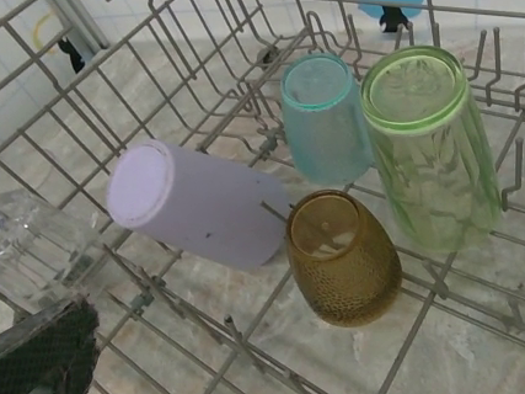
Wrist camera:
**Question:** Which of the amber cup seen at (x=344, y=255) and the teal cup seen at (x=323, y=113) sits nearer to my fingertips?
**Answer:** the amber cup

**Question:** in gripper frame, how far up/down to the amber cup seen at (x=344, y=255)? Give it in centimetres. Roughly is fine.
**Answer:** 11 cm down

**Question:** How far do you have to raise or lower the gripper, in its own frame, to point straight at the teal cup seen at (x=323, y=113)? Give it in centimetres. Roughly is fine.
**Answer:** 6 cm down

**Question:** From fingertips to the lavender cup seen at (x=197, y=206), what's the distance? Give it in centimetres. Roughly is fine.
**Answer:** 24 cm

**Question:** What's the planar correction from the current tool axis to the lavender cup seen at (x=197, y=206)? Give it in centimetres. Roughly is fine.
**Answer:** 8 cm left; 10 cm down

